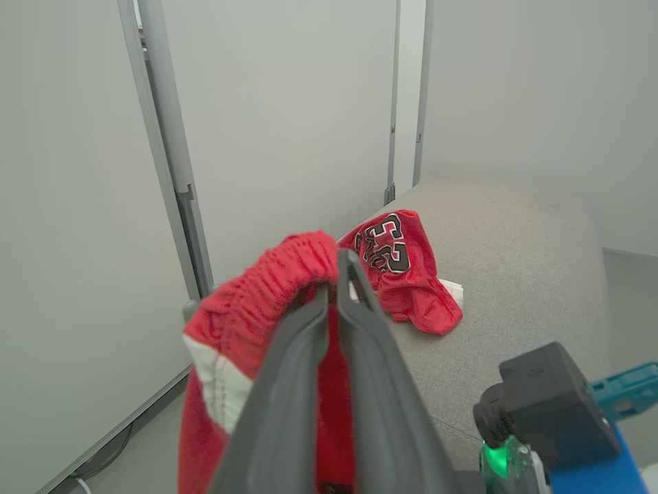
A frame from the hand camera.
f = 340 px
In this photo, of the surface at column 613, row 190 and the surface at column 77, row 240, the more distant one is the surface at column 613, row 190.
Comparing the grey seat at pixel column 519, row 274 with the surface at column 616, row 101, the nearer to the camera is the grey seat at pixel column 519, row 274.
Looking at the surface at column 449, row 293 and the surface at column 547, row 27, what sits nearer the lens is the surface at column 449, row 293.
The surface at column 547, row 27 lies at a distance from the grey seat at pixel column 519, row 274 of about 100cm.
